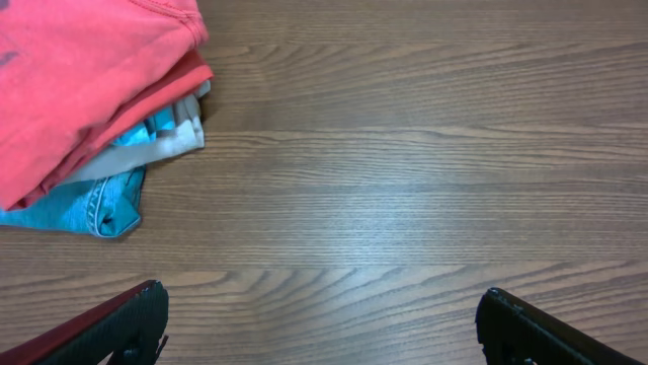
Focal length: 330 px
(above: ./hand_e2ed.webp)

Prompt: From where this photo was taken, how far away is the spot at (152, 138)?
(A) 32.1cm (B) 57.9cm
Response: A

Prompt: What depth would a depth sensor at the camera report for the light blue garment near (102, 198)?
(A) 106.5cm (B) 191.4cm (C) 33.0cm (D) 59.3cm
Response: C

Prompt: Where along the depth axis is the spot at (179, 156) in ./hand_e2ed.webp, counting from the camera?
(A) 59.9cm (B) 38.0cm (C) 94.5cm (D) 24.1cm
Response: B

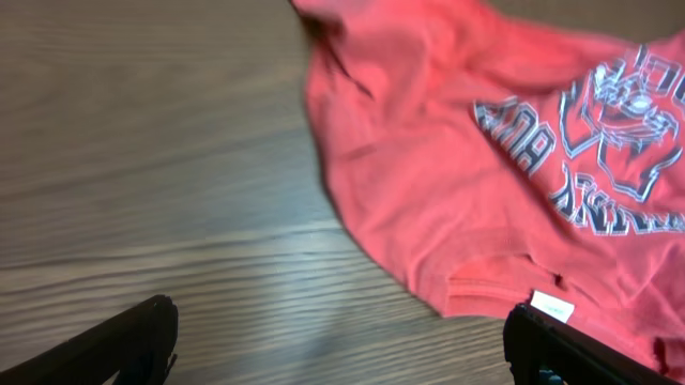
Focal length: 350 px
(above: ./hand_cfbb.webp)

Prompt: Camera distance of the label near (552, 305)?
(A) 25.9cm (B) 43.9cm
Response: A

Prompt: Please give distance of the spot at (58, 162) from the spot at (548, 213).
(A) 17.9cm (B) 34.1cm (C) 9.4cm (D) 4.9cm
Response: B

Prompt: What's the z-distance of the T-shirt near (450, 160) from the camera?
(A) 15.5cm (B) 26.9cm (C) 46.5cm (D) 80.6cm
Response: B

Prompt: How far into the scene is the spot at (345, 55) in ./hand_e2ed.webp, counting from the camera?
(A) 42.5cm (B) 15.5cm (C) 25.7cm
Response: A

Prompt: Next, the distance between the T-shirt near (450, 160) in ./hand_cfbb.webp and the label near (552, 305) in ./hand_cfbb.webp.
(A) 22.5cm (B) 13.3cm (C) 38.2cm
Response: B

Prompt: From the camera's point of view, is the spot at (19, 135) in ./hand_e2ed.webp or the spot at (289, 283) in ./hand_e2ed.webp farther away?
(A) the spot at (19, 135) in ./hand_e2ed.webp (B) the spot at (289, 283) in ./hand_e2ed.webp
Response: B

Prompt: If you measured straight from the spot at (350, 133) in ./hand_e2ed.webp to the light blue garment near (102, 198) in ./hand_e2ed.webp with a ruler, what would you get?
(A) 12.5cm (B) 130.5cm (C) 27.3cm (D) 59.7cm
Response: C

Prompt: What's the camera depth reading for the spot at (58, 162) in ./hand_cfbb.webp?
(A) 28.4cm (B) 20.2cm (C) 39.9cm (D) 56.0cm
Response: B

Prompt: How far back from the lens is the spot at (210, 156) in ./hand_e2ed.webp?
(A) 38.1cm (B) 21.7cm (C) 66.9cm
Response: A

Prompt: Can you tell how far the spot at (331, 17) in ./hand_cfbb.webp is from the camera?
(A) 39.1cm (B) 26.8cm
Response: B

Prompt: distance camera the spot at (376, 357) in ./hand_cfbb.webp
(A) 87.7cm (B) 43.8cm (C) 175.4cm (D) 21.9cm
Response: D

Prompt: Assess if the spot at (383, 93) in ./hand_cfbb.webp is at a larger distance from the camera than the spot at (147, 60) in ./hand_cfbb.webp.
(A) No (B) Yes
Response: B

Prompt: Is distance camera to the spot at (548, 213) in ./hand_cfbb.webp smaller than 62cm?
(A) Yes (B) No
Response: A

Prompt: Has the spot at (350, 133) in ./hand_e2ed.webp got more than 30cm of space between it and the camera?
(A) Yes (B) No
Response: A

